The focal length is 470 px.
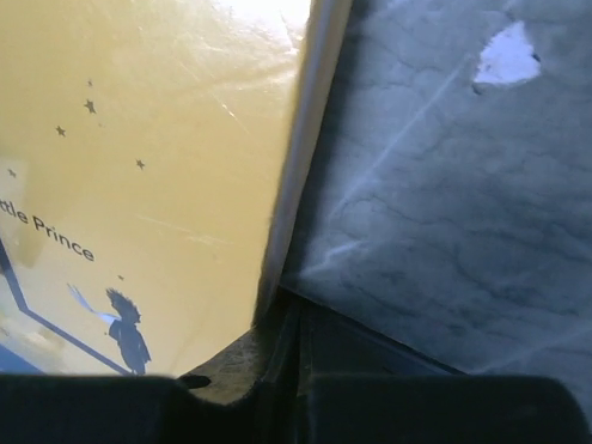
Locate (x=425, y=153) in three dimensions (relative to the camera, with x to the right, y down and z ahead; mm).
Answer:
(22, -12, 81)

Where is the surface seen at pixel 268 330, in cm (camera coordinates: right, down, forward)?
(-0.6, 2.4, 10.3)

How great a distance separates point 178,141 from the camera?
9.1 cm

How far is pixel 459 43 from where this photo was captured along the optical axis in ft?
0.22

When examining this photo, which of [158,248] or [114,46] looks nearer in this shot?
[114,46]

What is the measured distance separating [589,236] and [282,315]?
68 millimetres

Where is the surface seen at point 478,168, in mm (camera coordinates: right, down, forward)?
(31, -9, 77)

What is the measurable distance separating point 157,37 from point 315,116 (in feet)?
0.10

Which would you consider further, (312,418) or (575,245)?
(575,245)

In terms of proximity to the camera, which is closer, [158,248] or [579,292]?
[579,292]

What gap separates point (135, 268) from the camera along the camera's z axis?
4.81 inches

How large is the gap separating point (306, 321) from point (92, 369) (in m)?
0.11

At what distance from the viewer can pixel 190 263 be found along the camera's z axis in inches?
4.33

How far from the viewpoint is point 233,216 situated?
95mm

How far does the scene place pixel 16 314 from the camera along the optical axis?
18.7 cm

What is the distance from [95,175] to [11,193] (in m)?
0.04

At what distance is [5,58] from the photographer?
0.332 feet

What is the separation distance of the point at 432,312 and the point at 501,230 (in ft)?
0.09

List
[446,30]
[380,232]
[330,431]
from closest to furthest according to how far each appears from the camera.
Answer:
[330,431]
[446,30]
[380,232]

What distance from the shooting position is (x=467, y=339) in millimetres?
102

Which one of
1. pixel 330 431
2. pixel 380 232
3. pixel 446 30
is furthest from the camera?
pixel 380 232

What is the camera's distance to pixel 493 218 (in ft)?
0.27

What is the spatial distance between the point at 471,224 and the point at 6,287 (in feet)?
0.55
